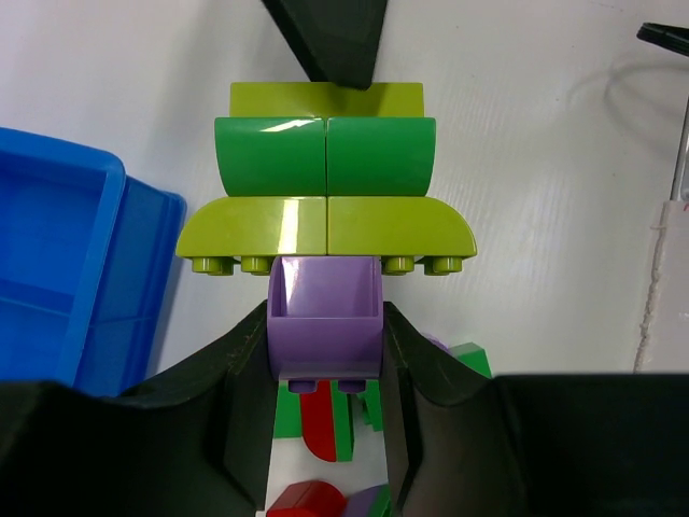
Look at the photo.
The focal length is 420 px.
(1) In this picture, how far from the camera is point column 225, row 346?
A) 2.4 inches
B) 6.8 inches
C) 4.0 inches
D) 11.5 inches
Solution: C)
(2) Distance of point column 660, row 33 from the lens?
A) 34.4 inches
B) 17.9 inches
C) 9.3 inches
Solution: C)
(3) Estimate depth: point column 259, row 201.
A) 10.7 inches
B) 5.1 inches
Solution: B)
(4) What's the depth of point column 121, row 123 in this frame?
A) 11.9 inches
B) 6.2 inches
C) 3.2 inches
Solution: A)
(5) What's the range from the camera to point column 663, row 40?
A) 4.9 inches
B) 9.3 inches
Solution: B)
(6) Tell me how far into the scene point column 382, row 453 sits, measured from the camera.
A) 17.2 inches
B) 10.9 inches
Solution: B)
